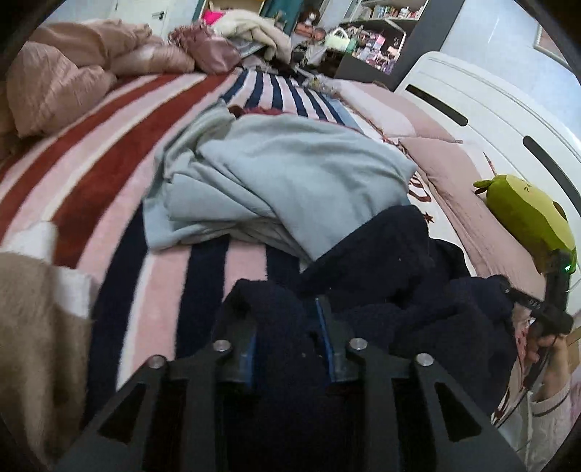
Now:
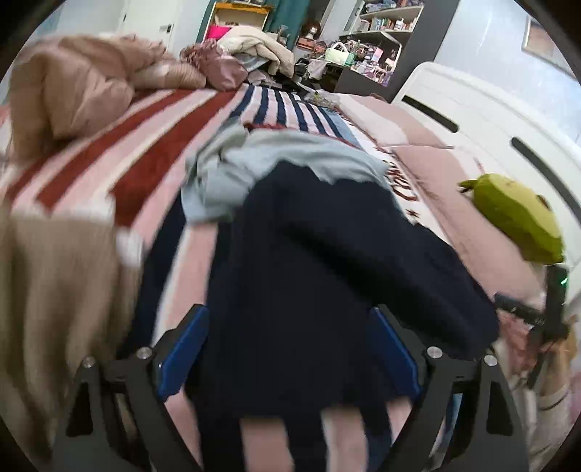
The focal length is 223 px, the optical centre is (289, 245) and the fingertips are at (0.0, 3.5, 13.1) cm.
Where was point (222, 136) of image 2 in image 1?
[200, 122]
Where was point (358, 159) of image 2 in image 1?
[379, 155]
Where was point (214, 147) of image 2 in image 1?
[187, 138]
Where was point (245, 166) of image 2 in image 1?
[224, 161]
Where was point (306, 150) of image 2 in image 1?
[310, 140]
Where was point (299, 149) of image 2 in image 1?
[300, 140]
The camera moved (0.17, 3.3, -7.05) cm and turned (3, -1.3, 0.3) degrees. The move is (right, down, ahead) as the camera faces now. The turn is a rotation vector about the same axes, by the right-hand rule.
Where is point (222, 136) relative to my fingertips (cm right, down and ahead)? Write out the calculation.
In image 1: (200, 122)
Lens distortion: too large to triangulate
Estimated depth ≈ 28.5 cm
Right of the camera ≈ -9.7 cm
Down from the camera ≈ -15.8 cm
Offset = (right, down, depth) - fingertips = (-9.7, -15.8, 28.5) - (0.0, 3.5, 13.1) = (-9.7, -19.3, 15.4) cm
If I closed now, would that point be between the fingertips? no
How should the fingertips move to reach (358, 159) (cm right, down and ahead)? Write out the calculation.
In image 1: (379, 155)
Lens distortion: noticeable, but triangulation still works here
Corrected for the turn = (379, 155) rotated by (-3, 1.3, -0.3) degrees = (383, 167)
Disparity in x = 383 - 358 = 25 px
Pixels from centre = 383 - 289 = 94 px
Depth = (focal length × move right - pixels from centre × move ahead) / disparity = (223 × 0.17 - 94 × (-7.05)) / 25 = (37.91 - (-662.7)) / 25 = 700.61 / 25 = 28.0 cm
Right of the camera ≈ 9.5 cm
Down from the camera ≈ -11.8 cm
Offset = (right, down, depth) - fingertips = (9.5, -11.8, 28.0) - (0.0, 3.5, 13.1) = (9.5, -15.3, 14.9) cm
If I closed now, would that point be between the fingertips? no
